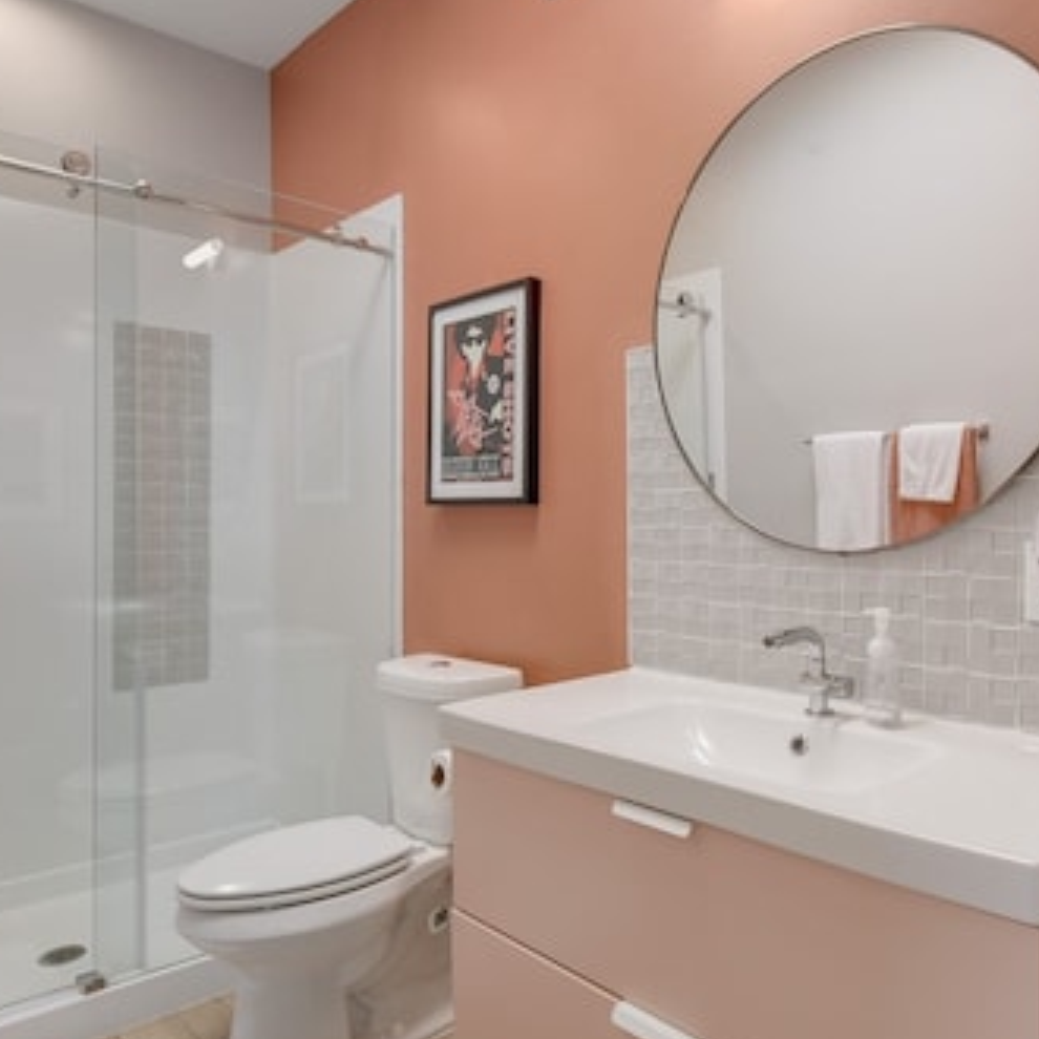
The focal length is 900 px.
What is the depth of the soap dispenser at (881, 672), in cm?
142.8
